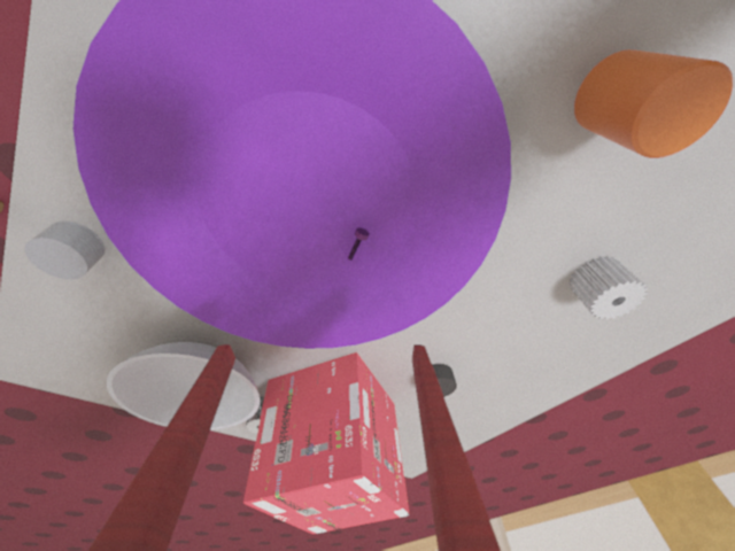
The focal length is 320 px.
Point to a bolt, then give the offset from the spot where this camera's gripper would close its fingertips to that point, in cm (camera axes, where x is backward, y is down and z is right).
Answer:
[361, 235], offset (-2.9, -5.1, 1.5)

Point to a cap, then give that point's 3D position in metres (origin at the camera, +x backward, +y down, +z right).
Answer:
[66, 250], at (-0.150, -0.012, -0.141)

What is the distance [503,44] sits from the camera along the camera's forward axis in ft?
0.402

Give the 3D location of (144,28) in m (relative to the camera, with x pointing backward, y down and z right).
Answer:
(-0.103, -0.079, -0.071)

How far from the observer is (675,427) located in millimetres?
358

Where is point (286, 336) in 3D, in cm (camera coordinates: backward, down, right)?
(-20.1, 3.8, -5.0)

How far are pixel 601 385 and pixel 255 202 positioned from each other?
326mm

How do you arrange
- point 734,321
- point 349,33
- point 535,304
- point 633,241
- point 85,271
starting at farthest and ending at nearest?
point 734,321 > point 535,304 > point 633,241 > point 85,271 > point 349,33

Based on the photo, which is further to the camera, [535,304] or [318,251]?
[535,304]

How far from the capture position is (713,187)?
0.549ft

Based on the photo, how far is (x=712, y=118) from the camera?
0.353ft

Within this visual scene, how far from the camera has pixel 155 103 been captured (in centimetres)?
11.9

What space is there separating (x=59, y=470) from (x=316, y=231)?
1.327 feet

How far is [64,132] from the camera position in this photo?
0.436 feet

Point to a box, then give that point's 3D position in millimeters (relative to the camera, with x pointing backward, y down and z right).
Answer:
(327, 449), at (-190, 103, -23)

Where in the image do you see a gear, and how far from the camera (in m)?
(606, 287), 0.179 m

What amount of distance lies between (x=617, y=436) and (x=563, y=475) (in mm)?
115

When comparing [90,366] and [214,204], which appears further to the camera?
[90,366]

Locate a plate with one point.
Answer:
(294, 161)

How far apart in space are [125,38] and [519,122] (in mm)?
150

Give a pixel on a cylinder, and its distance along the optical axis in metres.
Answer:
(654, 100), 0.103 metres

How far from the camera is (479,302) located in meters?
0.211

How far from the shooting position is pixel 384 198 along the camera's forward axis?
155 millimetres
